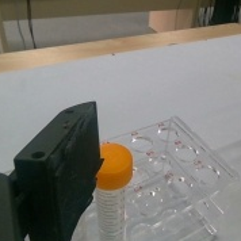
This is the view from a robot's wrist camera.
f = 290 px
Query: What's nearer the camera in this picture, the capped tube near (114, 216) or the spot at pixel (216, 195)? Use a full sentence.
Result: Between the capped tube near (114, 216) and the spot at pixel (216, 195), the one more in the foreground is the capped tube near (114, 216).
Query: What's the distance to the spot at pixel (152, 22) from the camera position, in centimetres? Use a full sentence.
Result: Relative to the camera, the spot at pixel (152, 22) sits at a depth of 242.0 cm.
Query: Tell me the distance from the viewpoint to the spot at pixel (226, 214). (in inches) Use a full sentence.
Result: In this image, the depth of the spot at pixel (226, 214) is roughly 9.9 in.
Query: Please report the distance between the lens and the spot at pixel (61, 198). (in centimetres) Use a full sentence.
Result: Relative to the camera, the spot at pixel (61, 198) sits at a depth of 7.6 cm.
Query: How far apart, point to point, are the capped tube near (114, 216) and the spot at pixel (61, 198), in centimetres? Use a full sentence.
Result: Taking depth into account, the capped tube near (114, 216) and the spot at pixel (61, 198) are 8.2 cm apart.
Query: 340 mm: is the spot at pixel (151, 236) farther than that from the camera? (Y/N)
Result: N
